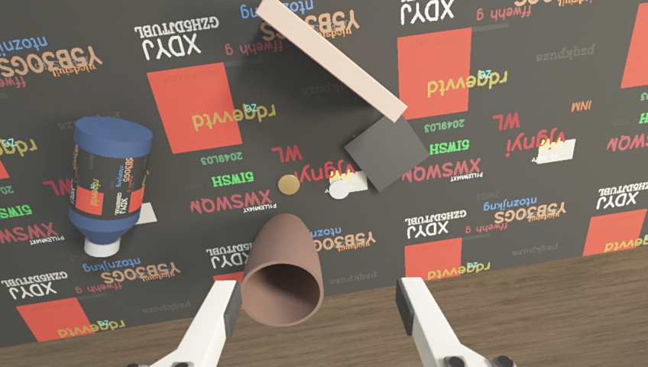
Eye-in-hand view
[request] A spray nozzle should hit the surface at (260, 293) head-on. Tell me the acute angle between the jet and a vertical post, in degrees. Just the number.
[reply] 88
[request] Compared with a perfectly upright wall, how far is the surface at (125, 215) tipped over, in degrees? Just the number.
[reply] 35
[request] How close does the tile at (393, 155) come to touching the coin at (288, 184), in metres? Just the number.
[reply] 0.06
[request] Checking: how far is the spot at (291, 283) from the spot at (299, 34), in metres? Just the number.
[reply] 0.24
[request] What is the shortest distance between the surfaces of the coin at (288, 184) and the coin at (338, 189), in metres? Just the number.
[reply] 0.03
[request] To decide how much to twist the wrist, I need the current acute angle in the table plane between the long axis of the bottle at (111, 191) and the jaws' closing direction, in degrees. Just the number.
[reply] 71
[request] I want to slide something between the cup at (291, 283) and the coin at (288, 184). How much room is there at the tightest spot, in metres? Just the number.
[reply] 0.02
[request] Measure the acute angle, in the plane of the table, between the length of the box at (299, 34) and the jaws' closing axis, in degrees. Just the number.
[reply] 37
